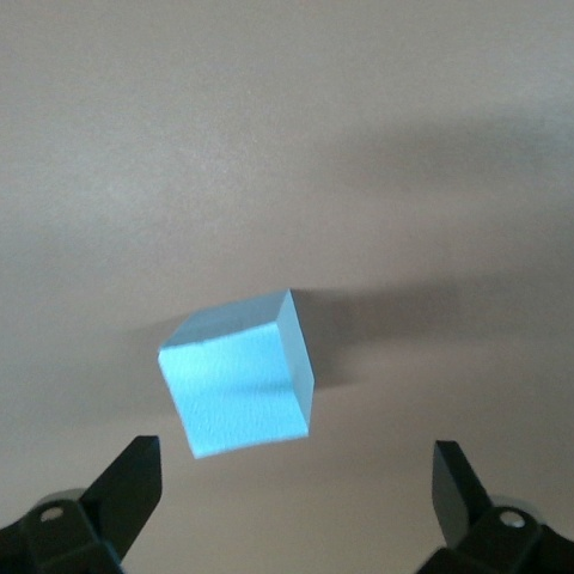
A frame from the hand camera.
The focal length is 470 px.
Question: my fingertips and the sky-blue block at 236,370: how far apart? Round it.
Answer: Estimated at 6 centimeters.

